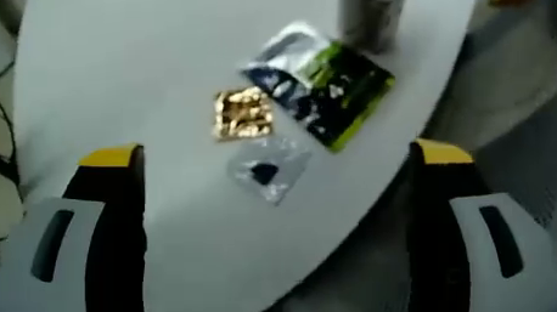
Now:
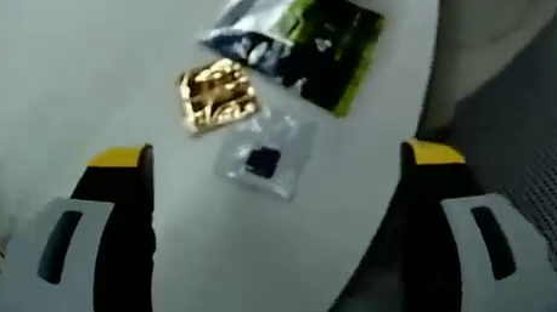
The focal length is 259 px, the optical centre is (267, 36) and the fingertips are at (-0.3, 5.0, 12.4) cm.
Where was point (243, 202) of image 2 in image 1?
[241, 198]
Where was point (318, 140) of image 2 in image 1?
[310, 165]
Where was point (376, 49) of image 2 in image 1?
[380, 103]
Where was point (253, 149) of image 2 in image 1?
[259, 162]
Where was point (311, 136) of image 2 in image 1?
[306, 162]
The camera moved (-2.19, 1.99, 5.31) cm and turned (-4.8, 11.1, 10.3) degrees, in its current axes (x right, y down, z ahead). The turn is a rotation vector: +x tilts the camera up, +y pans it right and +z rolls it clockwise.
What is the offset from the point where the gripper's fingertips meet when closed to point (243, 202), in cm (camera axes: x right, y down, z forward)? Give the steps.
In image 1: (241, 198)
Lens distortion: too large to triangulate
Depth ≈ 15.5 cm
Right of the camera ≈ -1.7 cm
Down from the camera ≈ 11.7 cm
Offset = (right, down, depth) - fingertips = (-1.7, 11.7, 15.5) - (-0.3, 5.0, 12.4) = (-1.4, 6.7, 3.1) cm
Between the fingers? no
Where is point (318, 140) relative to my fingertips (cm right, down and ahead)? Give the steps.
In image 1: (310, 165)
Lens distortion: too large to triangulate
Depth ≈ 18.1 cm
Right of the camera ≈ 3.8 cm
Down from the camera ≈ 7.8 cm
Offset = (right, down, depth) - fingertips = (3.8, 7.8, 18.1) - (-0.3, 5.0, 12.4) = (4.1, 2.8, 5.7) cm
Between the fingers? no
